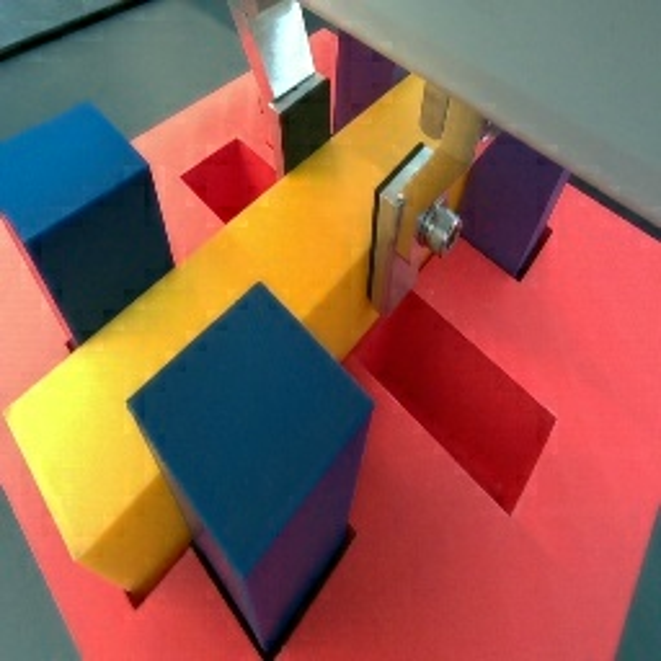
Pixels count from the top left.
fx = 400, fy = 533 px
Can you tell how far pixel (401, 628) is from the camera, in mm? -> 102
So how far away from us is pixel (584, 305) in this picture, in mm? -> 158
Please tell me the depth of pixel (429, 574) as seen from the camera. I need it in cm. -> 10.8
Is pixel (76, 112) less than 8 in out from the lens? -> Yep
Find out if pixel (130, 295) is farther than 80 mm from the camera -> Yep
